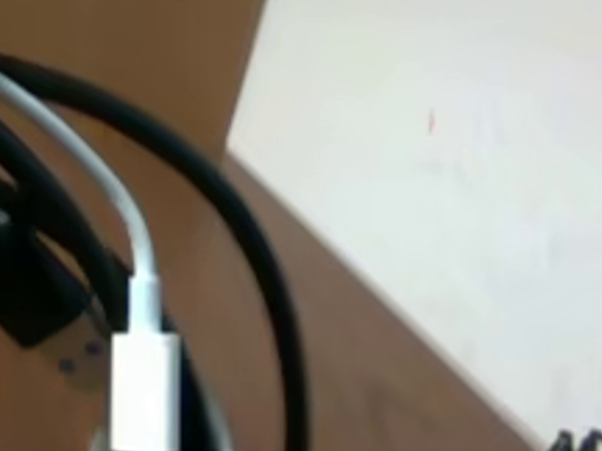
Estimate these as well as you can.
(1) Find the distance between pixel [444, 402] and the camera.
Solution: Close to 72.1 cm.
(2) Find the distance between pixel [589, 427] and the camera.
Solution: Close to 67.3 cm.
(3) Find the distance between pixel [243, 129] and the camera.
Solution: Close to 111.4 cm.
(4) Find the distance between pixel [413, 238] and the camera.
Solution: Close to 84.2 cm.
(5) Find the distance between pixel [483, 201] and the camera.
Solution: Close to 77.2 cm.
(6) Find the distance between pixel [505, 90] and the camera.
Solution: Close to 76.0 cm.
